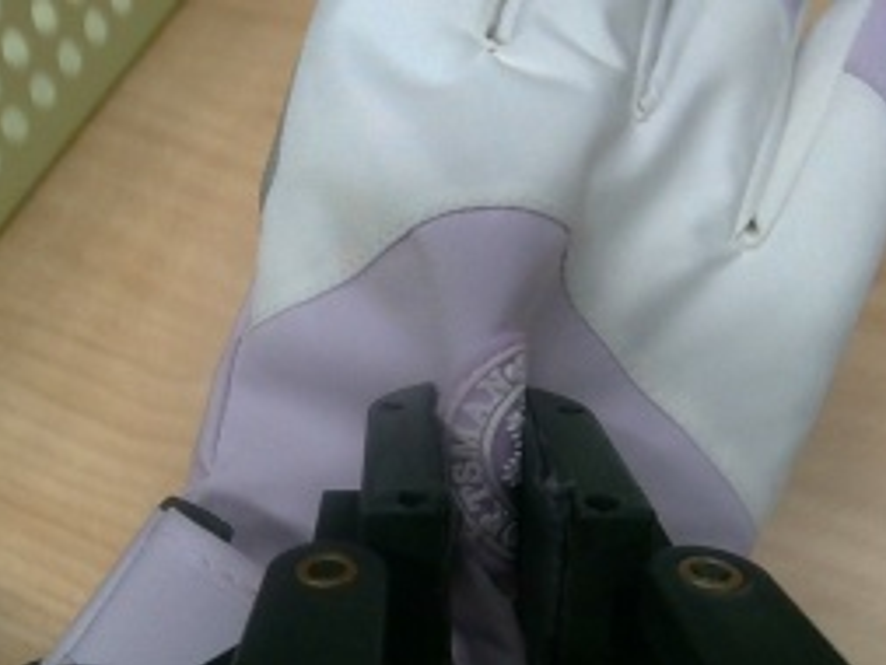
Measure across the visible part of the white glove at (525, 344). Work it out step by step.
Real span ≈ 8.8 cm
Endpoints: (265, 238), (793, 455)
Apparent span = sqrt((793 - 265)^2 + (455 - 238)^2) = 571 px
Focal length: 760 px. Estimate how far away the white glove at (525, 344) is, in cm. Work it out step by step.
Depth = focal length * real span / apparent span = 760 * 8.8 / 571 = 11.7 cm
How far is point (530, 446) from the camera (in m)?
0.092
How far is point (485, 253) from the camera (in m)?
0.094
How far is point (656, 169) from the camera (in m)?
0.108
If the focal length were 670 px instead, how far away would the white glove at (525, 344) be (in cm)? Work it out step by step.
Depth = focal length * real span / apparent span = 670 * 8.8 / 571 = 10.3 cm
